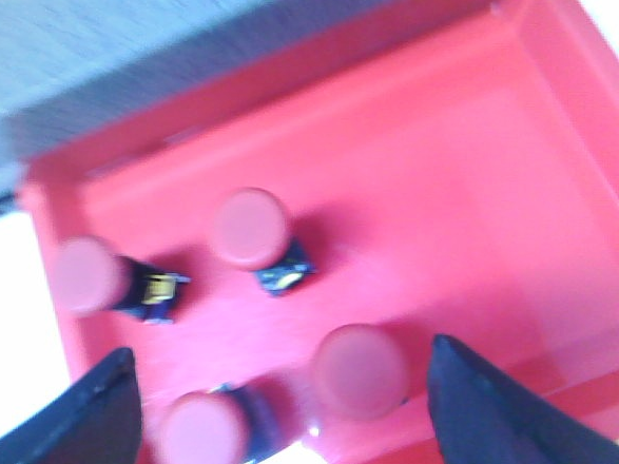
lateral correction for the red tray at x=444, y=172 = right
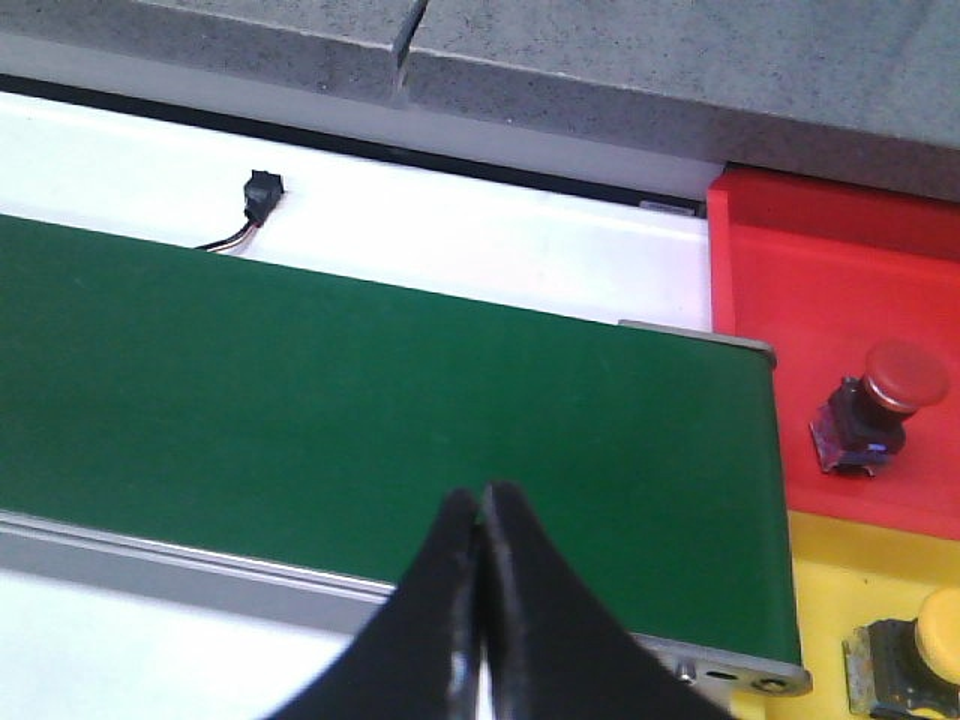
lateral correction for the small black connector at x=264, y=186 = left
